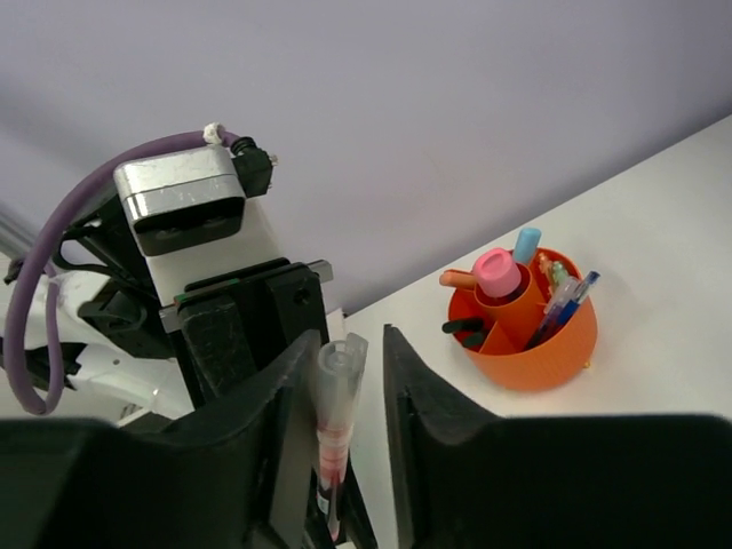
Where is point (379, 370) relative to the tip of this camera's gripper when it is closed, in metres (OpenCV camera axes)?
(0.021, 0.114, 0.505)

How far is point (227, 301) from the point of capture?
0.610ft

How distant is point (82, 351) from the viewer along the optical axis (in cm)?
46.9

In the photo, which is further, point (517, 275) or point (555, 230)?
point (555, 230)

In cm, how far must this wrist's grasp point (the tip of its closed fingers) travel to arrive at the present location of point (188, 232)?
7.9

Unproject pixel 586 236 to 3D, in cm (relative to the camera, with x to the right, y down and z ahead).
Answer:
(29.5, -5.6, 60.8)

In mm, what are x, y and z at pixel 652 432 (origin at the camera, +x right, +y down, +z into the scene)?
(21, 11, 33)

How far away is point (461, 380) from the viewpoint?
56.5 cm

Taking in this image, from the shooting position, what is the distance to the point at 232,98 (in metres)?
0.575

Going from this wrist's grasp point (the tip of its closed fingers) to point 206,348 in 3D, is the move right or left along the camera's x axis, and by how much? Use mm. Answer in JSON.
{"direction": "left", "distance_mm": 60}

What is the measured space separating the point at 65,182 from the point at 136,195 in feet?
1.951

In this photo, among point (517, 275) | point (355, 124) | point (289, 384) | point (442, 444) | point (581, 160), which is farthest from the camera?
point (581, 160)

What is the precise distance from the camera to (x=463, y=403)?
84mm

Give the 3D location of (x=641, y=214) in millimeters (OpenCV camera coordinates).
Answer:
(354, -82, 582)

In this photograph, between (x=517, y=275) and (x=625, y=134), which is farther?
(x=625, y=134)

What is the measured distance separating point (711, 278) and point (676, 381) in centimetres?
13.0

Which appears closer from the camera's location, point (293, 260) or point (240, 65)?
point (240, 65)

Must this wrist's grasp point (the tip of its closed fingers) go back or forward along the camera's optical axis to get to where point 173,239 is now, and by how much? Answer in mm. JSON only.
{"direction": "forward", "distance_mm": 27}

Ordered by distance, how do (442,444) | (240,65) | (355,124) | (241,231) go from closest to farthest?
(442,444)
(241,231)
(240,65)
(355,124)

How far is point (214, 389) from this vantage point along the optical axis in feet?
0.607

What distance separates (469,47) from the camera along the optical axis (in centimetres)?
55.7

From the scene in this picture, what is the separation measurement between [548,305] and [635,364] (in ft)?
0.386

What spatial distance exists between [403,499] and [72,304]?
35.2 cm

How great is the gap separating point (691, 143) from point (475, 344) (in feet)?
1.450

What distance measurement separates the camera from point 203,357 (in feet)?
0.595

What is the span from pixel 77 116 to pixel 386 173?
41.0cm

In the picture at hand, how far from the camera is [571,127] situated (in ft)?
2.067
